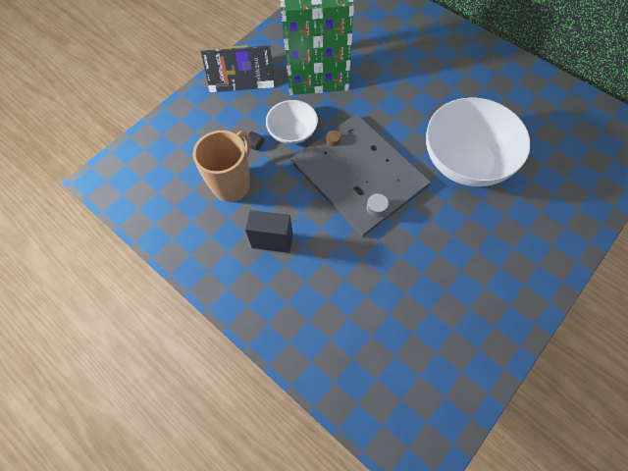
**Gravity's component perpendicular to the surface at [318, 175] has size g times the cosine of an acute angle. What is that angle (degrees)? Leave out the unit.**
0

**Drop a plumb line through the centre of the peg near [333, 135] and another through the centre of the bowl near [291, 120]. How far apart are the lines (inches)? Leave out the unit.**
3

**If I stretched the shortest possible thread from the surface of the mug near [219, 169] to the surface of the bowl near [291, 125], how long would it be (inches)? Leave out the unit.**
2

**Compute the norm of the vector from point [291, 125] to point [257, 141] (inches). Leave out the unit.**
3

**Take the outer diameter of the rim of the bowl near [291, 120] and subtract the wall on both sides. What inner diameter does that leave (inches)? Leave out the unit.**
4

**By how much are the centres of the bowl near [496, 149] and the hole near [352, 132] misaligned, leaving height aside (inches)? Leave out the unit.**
9

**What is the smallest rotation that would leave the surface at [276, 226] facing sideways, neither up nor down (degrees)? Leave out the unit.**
90

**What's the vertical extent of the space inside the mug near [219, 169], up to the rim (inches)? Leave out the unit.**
4

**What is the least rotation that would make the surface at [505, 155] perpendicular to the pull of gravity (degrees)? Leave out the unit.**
48

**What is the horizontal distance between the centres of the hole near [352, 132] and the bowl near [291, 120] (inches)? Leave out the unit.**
5

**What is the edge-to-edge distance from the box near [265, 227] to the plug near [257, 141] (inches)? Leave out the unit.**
7

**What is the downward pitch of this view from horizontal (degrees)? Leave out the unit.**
65

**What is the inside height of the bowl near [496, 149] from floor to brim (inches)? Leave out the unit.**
3

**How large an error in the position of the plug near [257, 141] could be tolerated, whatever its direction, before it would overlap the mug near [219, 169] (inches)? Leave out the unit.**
1

